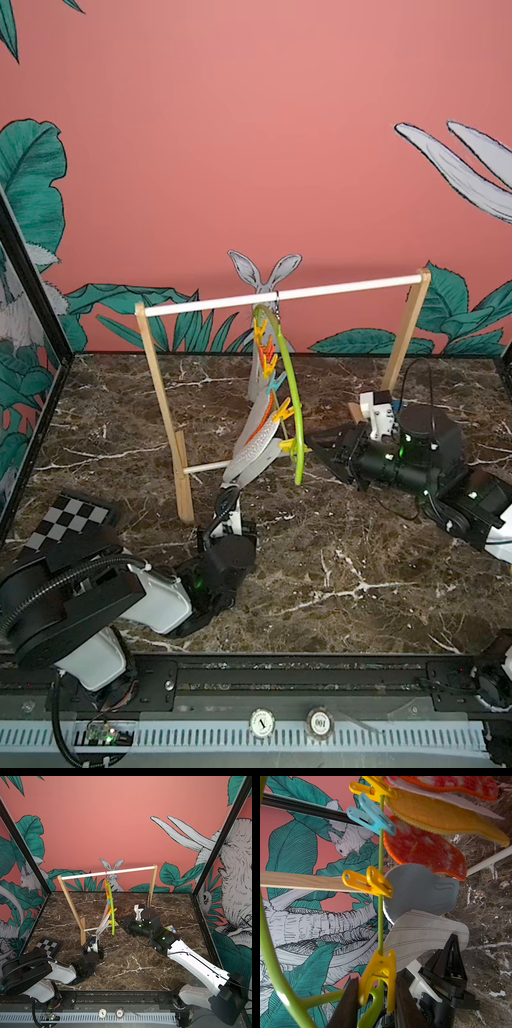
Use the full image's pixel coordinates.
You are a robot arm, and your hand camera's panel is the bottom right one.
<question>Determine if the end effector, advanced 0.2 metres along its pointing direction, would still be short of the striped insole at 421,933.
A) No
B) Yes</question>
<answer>A)</answer>
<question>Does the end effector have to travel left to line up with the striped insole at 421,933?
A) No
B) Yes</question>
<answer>A)</answer>
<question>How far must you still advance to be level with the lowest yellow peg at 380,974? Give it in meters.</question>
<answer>0.011 metres</answer>
